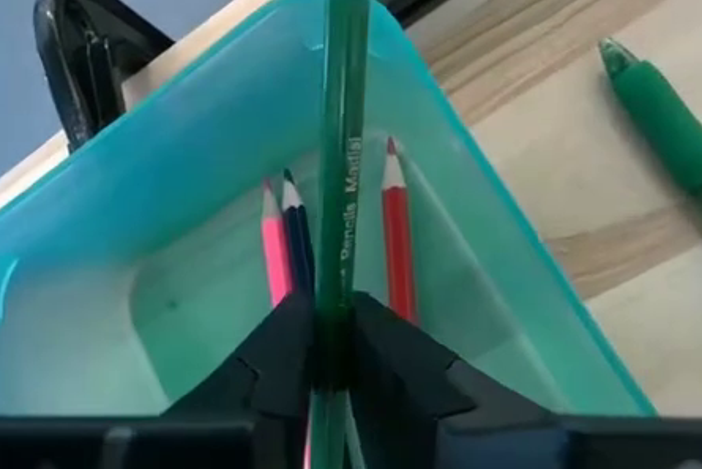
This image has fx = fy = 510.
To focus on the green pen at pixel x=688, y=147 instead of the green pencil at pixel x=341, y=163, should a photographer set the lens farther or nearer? Farther.
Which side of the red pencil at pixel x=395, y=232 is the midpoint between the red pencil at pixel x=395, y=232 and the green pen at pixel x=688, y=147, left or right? Right.
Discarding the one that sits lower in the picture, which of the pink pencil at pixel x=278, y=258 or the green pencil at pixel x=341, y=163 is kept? The green pencil.
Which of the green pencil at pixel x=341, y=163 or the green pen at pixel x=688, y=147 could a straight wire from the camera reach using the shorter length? The green pencil.
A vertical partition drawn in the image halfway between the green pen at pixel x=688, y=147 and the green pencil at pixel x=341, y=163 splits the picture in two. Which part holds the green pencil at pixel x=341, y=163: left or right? Left.
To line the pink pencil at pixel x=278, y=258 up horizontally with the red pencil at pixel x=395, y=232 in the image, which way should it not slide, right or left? Left.
